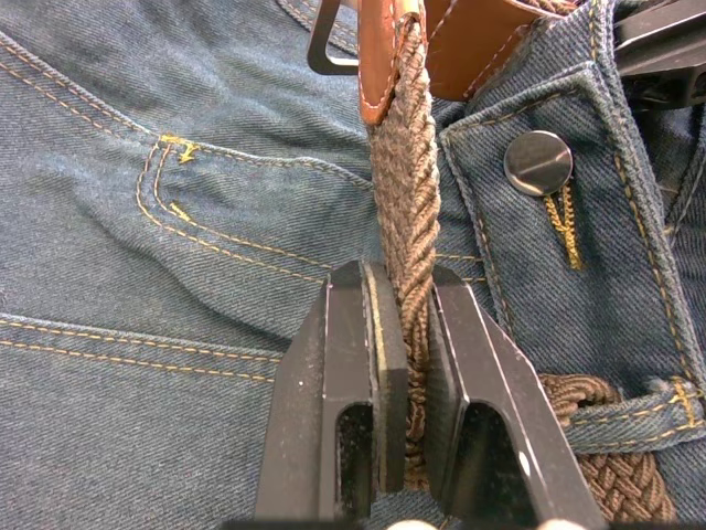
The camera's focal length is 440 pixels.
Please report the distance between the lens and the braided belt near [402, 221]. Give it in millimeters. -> 74 mm
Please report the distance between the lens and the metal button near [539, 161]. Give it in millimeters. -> 99 mm
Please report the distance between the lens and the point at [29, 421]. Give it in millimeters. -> 103 mm
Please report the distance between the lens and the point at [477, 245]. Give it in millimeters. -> 112 mm
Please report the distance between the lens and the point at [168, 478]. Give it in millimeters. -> 98 mm
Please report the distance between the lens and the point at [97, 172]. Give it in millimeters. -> 138 mm
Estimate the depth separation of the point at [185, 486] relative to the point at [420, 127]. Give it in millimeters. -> 28 mm
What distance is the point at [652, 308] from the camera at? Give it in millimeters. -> 85 mm
